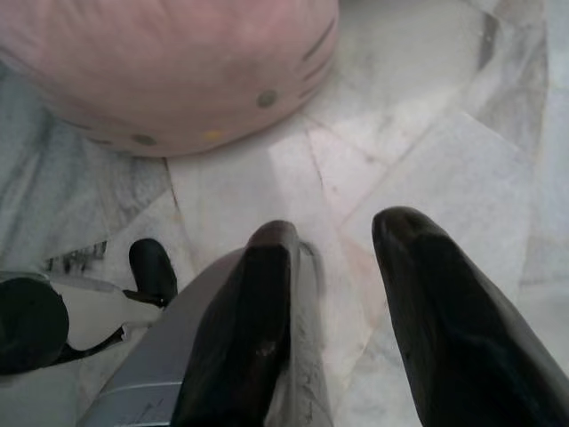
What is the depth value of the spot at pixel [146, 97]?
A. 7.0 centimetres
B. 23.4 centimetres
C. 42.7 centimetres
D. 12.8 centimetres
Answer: C. 42.7 centimetres
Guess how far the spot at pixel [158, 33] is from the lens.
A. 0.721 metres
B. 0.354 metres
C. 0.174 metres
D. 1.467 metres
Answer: B. 0.354 metres
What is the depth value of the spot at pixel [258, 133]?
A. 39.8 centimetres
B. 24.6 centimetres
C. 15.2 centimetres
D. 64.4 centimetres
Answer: D. 64.4 centimetres
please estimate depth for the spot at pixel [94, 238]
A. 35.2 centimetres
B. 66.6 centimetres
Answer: B. 66.6 centimetres
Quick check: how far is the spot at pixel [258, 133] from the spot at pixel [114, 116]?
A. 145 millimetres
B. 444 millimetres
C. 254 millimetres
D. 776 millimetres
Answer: C. 254 millimetres
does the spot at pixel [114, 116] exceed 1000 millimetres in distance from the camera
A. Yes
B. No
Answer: B. No
